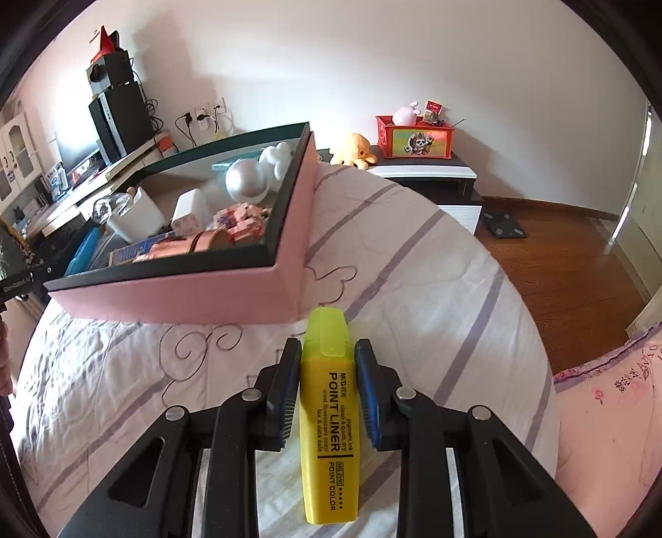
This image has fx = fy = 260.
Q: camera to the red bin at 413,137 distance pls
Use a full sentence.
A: From where the picture was taken, the red bin at 413,137 is about 90.7 cm away.
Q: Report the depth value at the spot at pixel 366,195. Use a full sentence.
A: Along the camera's viewing axis, the spot at pixel 366,195 is 22.1 cm out.
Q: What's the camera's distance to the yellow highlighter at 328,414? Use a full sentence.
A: The depth at the yellow highlighter at 328,414 is 8.6 cm.
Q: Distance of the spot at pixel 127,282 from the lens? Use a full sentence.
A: Along the camera's viewing axis, the spot at pixel 127,282 is 12.2 cm out.
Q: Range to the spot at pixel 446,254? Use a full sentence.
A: The distance between the lens and the spot at pixel 446,254 is 16.1 cm.
